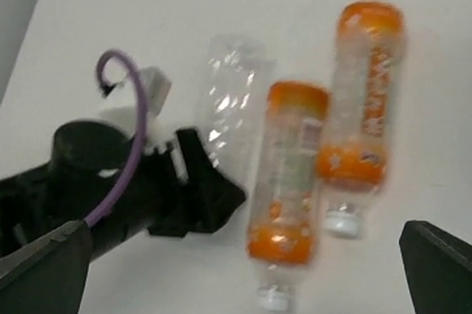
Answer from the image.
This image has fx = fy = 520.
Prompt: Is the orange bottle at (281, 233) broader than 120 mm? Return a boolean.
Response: false

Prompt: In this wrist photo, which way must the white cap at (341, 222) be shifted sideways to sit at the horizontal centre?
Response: left

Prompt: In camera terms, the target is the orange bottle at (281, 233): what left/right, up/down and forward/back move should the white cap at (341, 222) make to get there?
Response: left by 52 mm, then down by 10 mm, then forward by 7 mm

